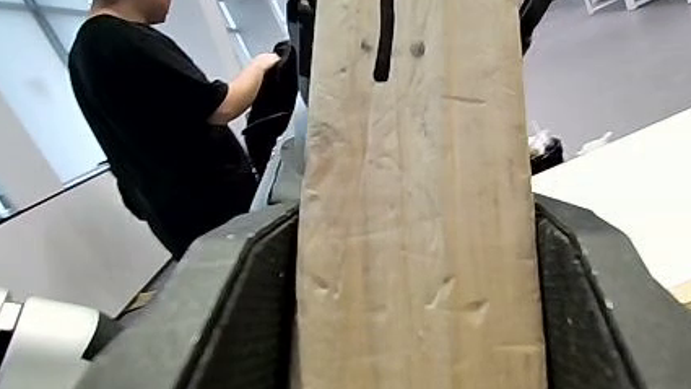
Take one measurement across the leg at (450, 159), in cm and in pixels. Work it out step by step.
Actual size ≈ 3.6 cm
Edges: (306, 159), (529, 159)
Size in the image = 529 - 306 = 223 px
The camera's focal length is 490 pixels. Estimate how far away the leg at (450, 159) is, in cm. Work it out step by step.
Depth = focal length × actual size / size in the image = 490 × 3.6 / 223 = 7.9 cm
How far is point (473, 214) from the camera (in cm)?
7.7
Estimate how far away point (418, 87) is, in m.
0.08
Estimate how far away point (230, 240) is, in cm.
7.0
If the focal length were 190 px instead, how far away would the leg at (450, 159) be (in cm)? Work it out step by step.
Depth = focal length × actual size / size in the image = 190 × 3.6 / 223 = 3.1 cm
